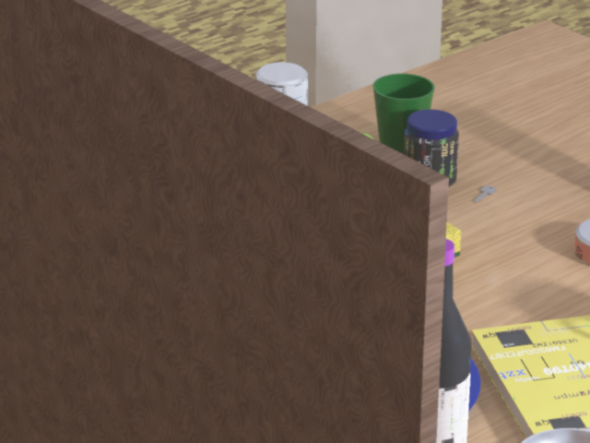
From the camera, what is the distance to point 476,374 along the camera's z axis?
2410 mm

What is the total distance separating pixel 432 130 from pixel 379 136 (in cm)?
14.8

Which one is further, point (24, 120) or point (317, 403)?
point (24, 120)

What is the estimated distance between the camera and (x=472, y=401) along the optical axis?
2.36m

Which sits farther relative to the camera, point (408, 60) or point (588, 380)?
point (408, 60)

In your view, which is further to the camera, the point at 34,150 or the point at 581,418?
the point at 581,418

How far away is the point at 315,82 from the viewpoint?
422.4 cm

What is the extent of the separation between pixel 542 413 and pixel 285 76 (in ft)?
2.54

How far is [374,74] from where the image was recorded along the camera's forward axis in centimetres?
433.3

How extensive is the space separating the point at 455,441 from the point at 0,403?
0.52m

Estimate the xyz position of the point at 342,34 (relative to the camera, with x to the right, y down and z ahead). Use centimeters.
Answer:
(9.8, -38.4, 422.2)

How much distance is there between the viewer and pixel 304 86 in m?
2.91

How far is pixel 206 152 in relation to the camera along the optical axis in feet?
6.03

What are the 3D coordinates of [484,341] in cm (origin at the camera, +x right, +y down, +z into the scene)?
(22.7, 14.4, 246.0)

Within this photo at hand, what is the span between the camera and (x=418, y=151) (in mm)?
2812

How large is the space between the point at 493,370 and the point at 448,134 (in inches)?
19.10

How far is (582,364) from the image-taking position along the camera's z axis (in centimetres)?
241.8
